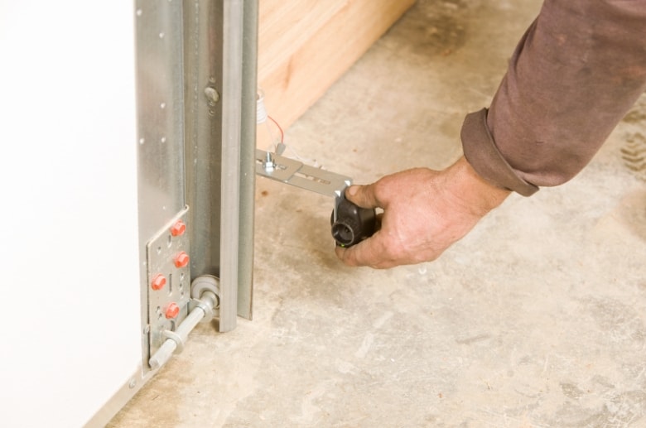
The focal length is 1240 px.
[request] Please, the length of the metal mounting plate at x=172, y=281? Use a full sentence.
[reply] The length of the metal mounting plate at x=172, y=281 is about 154 millimetres.
